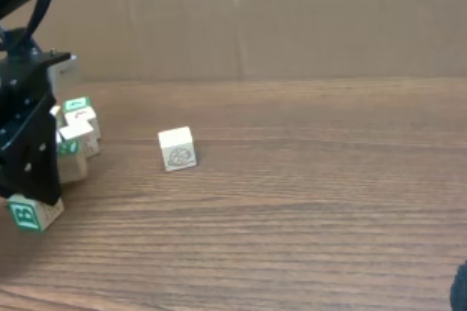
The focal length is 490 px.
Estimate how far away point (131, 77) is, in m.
0.71
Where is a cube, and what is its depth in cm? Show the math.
Pixel: (176, 146)
Endpoints: (173, 129), (181, 167)
Size in pixels = √((181 - 173)² + (167 - 129)²) = 39 px
Actual size ≈ 3.8 cm
Depth = focal length × actual size / size in pixels = 490 × 3.8 / 39 = 47.7 cm
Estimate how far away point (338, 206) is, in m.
0.39
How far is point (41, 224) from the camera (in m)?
0.41
